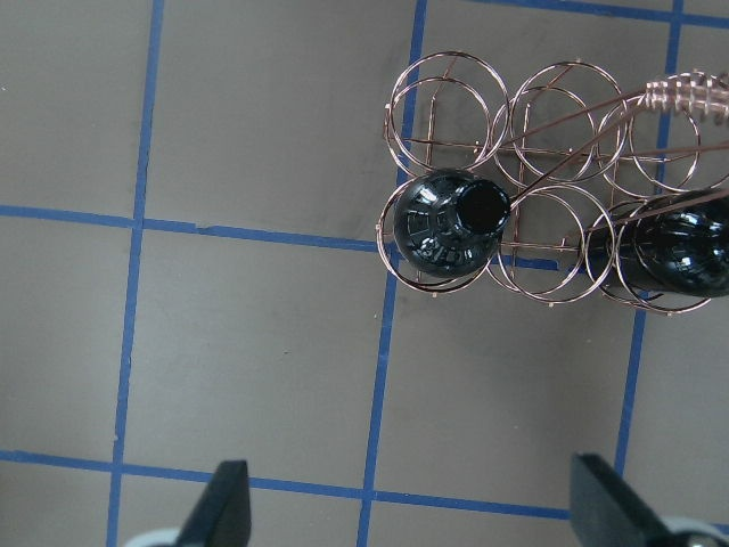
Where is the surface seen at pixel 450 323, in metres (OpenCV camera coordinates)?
(0.075, 0.050, 0.500)

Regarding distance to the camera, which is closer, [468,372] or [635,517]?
[635,517]

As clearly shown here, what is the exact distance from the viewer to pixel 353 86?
489 millimetres

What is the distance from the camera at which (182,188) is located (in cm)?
49.5

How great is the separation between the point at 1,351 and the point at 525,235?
514 millimetres

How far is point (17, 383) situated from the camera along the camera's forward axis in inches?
19.96

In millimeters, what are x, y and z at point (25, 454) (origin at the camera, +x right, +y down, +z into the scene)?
(-338, 180, 511)

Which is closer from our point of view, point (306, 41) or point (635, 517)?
point (635, 517)

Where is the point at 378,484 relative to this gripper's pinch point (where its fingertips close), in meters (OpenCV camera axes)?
(-0.004, 0.148, 0.349)

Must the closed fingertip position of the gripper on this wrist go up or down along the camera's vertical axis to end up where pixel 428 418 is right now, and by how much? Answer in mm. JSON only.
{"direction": "down", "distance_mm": 83}

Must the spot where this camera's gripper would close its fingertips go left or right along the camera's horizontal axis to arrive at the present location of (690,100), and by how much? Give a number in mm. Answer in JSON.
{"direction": "right", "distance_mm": 97}

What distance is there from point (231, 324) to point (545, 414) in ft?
1.021

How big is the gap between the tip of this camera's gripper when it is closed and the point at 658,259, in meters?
0.268

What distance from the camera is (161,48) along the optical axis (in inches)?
19.23

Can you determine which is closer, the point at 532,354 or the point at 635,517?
the point at 635,517

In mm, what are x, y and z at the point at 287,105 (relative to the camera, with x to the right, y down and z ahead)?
(-78, -153, 490)

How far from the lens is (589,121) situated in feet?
1.602

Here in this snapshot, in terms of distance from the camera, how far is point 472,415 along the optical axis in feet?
1.654

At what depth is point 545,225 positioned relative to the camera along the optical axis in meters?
0.494

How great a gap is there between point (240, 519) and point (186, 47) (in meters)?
0.467

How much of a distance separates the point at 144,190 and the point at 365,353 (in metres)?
0.259

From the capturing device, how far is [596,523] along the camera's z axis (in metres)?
0.129

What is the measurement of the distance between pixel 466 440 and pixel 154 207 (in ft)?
1.215

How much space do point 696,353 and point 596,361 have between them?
0.096 metres

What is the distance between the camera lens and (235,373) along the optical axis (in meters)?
0.504
